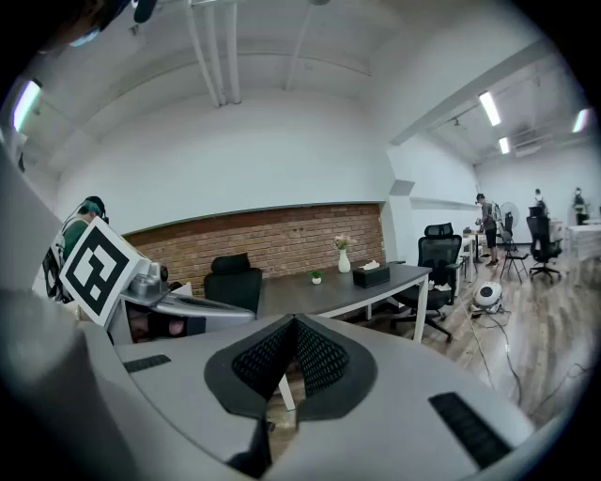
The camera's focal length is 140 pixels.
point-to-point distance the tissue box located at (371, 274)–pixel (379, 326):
3.6 feet
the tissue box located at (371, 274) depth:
2.5 feet
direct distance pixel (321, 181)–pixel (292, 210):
1.4 feet
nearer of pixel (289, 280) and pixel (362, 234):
pixel (289, 280)
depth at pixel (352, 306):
2.2 feet
